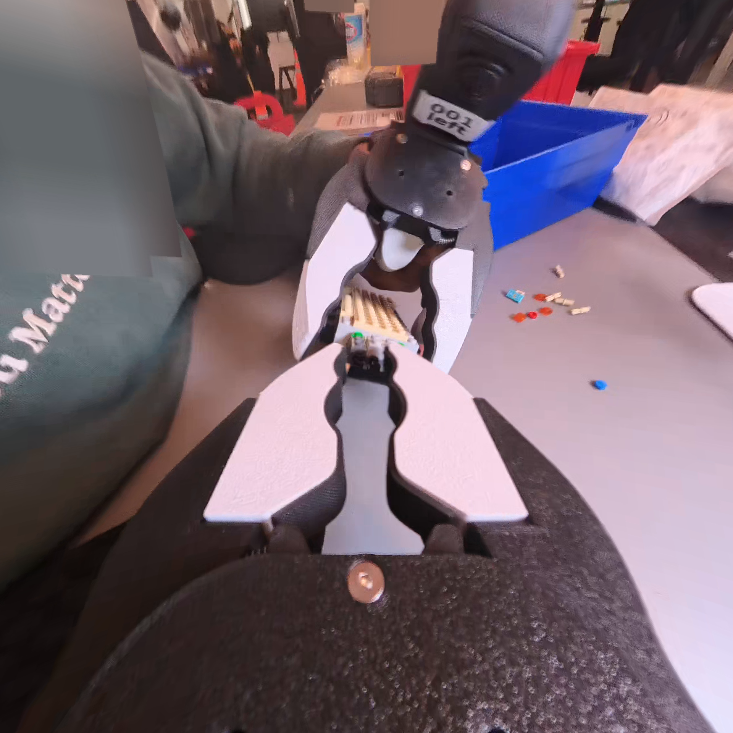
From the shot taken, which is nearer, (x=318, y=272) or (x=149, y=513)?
(x=149, y=513)

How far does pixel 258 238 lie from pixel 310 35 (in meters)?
2.77

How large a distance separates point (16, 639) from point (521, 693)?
9.01 inches

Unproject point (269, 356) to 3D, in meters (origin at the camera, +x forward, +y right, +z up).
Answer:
(0.287, -0.090, 0.010)

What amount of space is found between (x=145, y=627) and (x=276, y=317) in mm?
300

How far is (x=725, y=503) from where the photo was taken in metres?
0.18

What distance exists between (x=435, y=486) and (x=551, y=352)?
247 millimetres

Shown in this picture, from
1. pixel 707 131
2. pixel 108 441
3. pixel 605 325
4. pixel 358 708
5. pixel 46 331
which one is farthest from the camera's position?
pixel 707 131

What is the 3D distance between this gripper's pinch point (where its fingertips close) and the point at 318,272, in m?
0.06

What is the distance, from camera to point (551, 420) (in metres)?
0.22

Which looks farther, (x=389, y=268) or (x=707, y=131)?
(x=707, y=131)

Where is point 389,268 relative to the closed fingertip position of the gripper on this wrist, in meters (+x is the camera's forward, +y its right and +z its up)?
(0.066, 0.016, 0.059)

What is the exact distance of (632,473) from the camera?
0.20 metres

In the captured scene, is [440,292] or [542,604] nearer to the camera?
[542,604]

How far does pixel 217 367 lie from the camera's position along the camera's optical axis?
28.2 centimetres

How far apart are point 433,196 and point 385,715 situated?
0.20 meters

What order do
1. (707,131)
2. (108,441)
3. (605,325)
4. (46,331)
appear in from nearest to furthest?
(46,331) < (108,441) < (605,325) < (707,131)

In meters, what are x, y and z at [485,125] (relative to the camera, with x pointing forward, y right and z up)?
(0.154, 0.060, 0.121)

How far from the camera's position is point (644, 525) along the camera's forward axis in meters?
0.18

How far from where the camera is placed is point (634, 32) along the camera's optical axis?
2516 mm

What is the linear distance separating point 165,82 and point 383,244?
27.7cm

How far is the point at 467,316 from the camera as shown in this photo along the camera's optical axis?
185 mm

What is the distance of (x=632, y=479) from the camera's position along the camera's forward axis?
0.19 meters

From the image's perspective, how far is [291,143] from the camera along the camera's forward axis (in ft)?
0.96

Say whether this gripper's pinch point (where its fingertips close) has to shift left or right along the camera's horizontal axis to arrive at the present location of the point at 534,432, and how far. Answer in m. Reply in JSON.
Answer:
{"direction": "right", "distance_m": 0.119}

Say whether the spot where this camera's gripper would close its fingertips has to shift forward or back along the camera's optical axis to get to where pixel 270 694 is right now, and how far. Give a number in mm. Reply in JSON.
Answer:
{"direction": "back", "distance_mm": 105}

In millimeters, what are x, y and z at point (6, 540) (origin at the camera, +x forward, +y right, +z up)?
(156, -182, -88)
